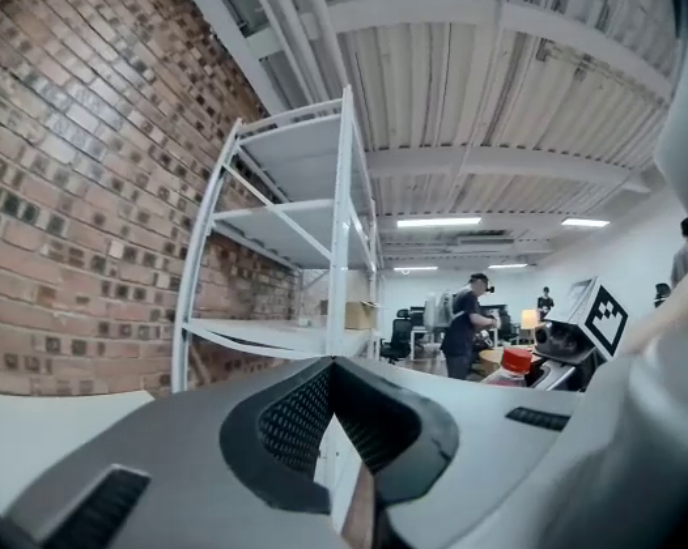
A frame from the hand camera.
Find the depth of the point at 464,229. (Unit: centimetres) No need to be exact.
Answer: 384
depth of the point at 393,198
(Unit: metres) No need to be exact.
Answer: 3.10
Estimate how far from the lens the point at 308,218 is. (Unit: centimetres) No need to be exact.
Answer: 67
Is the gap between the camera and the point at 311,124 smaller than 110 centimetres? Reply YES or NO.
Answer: YES.
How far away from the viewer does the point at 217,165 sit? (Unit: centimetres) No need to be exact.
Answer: 69
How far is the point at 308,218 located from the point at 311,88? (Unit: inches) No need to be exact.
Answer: 47
